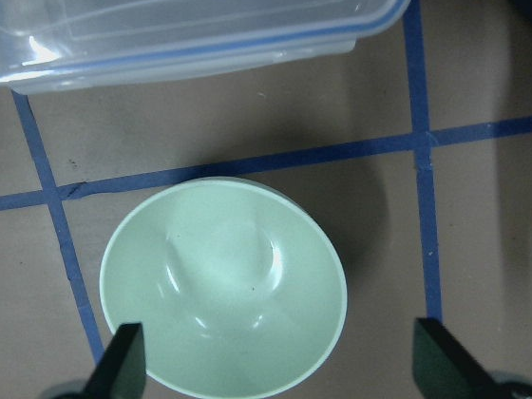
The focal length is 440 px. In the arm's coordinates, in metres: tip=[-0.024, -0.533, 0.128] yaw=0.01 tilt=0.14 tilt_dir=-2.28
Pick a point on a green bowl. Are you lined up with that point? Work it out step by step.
Green bowl: pixel (229, 275)
Where the gripper would land: (279, 226)
Error right in the picture: about -0.034 m
Error up in the picture: about -0.041 m
Picture right, in the arm's axes = (cos(yaw), sin(yaw)) = (cos(0.01), sin(0.01)) = (1.000, 0.010)
Picture up, in the arm's axes = (-sin(yaw), cos(yaw)) = (-0.010, 1.000)
Move = error right * picture right + error up * picture up = -0.034 * (1.000, 0.010) + (-0.041) * (-0.010, 1.000) = (-0.034, -0.041) m
Goal = tip + move = (-0.024, -0.533) + (-0.034, -0.041) = (-0.058, -0.574) m
Length of the move = sqrt((-0.034)^2 + (-0.041)^2) = 0.053 m
Lined up (within 0.02 m)? 0.053 >= 0.02, so no
